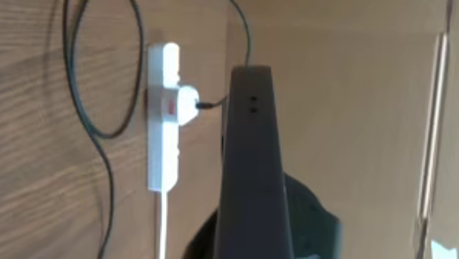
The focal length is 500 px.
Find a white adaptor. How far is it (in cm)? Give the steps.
Location: (171, 100)
Edges: (171, 43), (173, 185)
Apparent size = sqrt((173 - 171)^2 + (185 - 43)^2) = 142 px
Real size: about 20.7 cm
Depth = focal length * real size / apparent size = 500 * 20.7 / 142 = 72.9 cm
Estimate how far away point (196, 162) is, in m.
0.917
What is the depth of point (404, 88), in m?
1.004
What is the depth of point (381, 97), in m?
1.016
